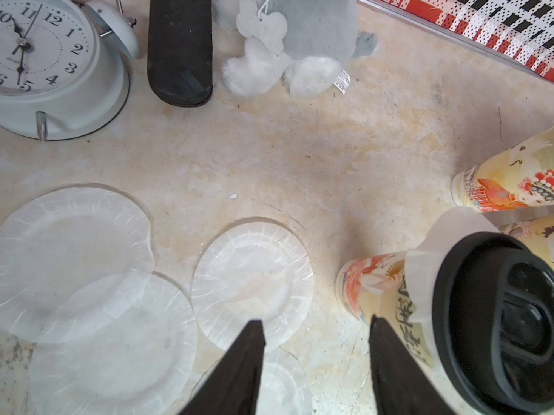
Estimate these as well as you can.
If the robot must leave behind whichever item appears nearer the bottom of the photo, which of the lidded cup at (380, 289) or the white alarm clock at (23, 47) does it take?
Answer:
the white alarm clock
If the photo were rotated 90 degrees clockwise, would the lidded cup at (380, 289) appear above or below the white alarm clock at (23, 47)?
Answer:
below
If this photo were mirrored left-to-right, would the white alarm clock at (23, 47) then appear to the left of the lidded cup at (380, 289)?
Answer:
no
